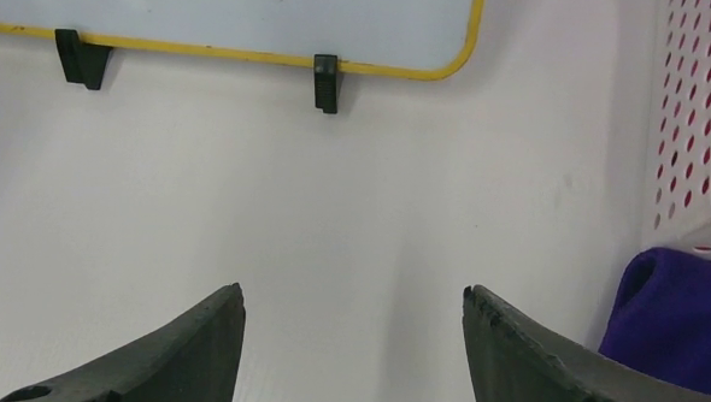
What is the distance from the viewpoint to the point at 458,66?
29.2 cm

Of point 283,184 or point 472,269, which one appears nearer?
point 472,269

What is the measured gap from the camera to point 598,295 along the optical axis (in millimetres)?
281

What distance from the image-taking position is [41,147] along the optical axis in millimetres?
322

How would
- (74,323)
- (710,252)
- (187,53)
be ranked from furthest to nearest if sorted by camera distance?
(187,53) → (74,323) → (710,252)

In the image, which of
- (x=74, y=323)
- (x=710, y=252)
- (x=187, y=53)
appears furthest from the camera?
(x=187, y=53)

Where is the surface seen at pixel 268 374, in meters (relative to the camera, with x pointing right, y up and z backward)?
(-0.046, -0.092, -0.269)

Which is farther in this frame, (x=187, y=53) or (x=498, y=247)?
(x=187, y=53)

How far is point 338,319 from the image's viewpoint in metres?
0.28

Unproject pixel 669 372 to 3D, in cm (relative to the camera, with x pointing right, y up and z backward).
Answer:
(15.6, -8.5, -25.1)

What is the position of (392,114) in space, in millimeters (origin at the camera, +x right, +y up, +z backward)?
(23, 52, -325)

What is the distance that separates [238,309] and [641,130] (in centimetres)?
28.0

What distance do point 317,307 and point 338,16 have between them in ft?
0.52

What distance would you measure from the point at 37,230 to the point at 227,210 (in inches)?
4.37

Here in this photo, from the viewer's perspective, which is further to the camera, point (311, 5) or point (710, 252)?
point (311, 5)

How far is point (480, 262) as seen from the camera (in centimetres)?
28.9

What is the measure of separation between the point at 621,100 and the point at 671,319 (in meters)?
0.14

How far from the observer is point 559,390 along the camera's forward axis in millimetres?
76

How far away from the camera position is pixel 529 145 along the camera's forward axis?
12.42 inches

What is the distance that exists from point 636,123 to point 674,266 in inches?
4.11

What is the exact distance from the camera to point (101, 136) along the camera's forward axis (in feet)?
1.06

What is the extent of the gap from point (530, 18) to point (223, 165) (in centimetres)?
22.1

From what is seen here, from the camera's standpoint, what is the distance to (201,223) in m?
0.30
